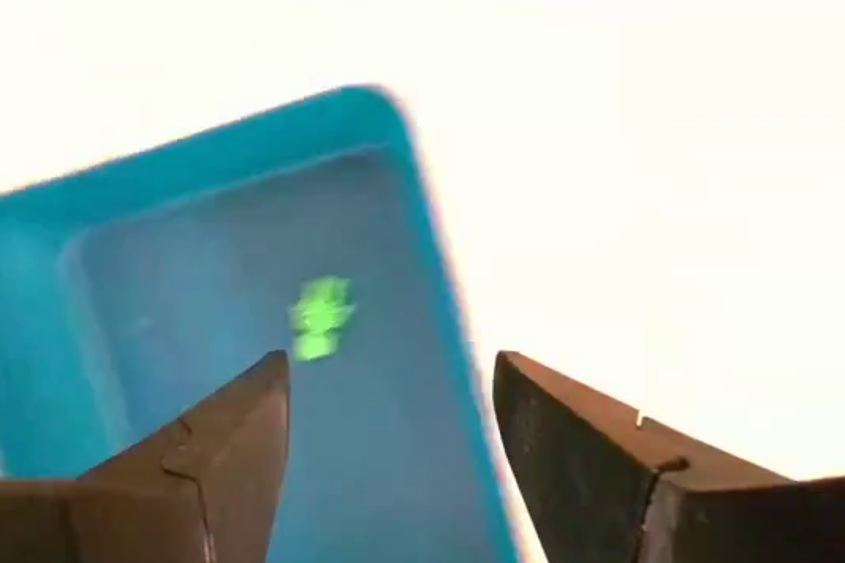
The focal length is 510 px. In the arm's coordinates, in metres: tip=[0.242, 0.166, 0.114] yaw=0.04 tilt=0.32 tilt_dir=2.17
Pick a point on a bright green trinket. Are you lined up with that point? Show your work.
Bright green trinket: at (320, 318)
Spot straight below the gripper: (422, 301)
Offset right in the picture ≈ -0.046 m
Offset up in the picture ≈ -0.009 m
Picture right, in the arm's axes = (cos(yaw), sin(yaw)) = (cos(0.04), sin(0.04)) = (0.999, 0.040)
Picture up, in the arm's axes = (-sin(yaw), cos(yaw)) = (-0.040, 0.999)
Move = offset right × picture right + offset up × picture up = -0.046 × (0.999, 0.040) + (-0.009) × (-0.040, 0.999) = (-0.046, -0.011) m
Goal = tip + move = (0.242, 0.166) + (-0.046, -0.011) = (0.196, 0.155) m
Length of the move = √((-0.046)² + (-0.011)²) = 0.047 m
Lined up (within 0.02 m)? 0.047 ≥ 0.02, so no
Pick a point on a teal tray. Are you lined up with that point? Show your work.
Teal tray: at (152, 331)
Spot straight below the gripper: (422, 301)
Offset right in the picture ≈ -0.129 m
Offset up in the picture ≈ -0.017 m
Picture right, in the arm's axes = (cos(yaw), sin(yaw)) = (cos(0.04), sin(0.04)) = (0.999, 0.040)
Picture up, in the arm's axes = (-sin(yaw), cos(yaw)) = (-0.040, 0.999)
Move = offset right × picture right + offset up × picture up = -0.129 × (0.999, 0.040) + (-0.017) × (-0.040, 0.999) = (-0.128, -0.022) m
Goal = tip + move = (0.242, 0.166) + (-0.128, -0.022) = (0.114, 0.144) m
Length of the move = √((-0.128)² + (-0.022)²) = 0.130 m
Lined up (within 0.02 m)? 0.130 ≥ 0.02, so no
